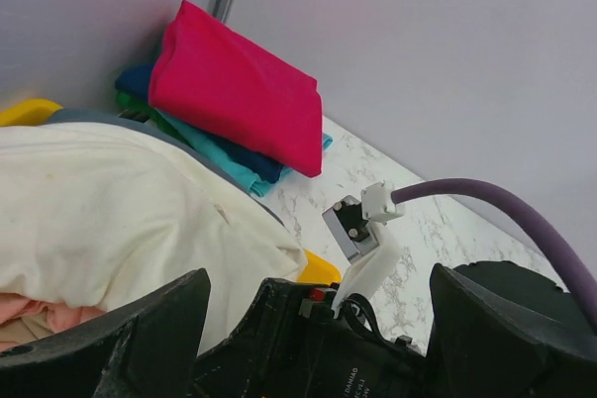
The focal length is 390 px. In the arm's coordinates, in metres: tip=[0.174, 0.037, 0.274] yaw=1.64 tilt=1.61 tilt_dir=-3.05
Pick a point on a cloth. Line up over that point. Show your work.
Cloth: at (216, 80)
Spot straight below the gripper: (253, 349)
Error right in the image ≈ -0.062 m
Error up in the image ≈ 0.367 m
Image right, in the arm's axes = (cos(yaw), sin(yaw)) = (cos(1.64), sin(1.64)) = (-0.069, 0.998)
Image up, in the arm's axes = (-sin(yaw), cos(yaw)) = (-0.998, -0.069)
Move = error right × image right + error up × image up = -0.062 × (-0.069, 0.998) + 0.367 × (-0.998, -0.069) = (-0.362, -0.087) m
New position = tip + move = (0.174, 0.037) + (-0.362, -0.087) = (-0.188, -0.050) m
Length of the move = √((-0.362)² + (-0.087)²) = 0.372 m
Lined up already (within 0.02 m)? 0.372 ≥ 0.02, so no
